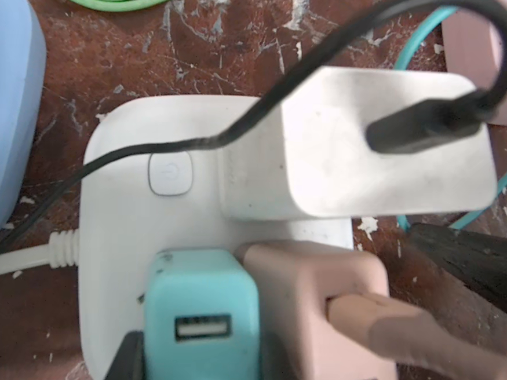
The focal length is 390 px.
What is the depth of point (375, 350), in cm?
7.6
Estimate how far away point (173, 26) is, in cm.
17.3
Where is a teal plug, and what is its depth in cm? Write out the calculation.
Location: (203, 331)
Endpoints: (145, 365), (258, 365)
Size in pixels = 258 - 145 = 113 px
Real size ≈ 2.4 cm
Distance from the camera = focal length · real size / size in pixels = 390 · 2.4 / 113 = 8.3 cm
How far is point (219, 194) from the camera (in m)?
0.13
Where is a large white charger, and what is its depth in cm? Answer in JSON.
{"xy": [359, 143], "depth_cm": 8.7}
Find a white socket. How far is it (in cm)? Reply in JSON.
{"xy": [124, 221], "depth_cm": 13.0}
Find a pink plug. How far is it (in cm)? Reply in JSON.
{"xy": [321, 317], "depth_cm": 8.9}
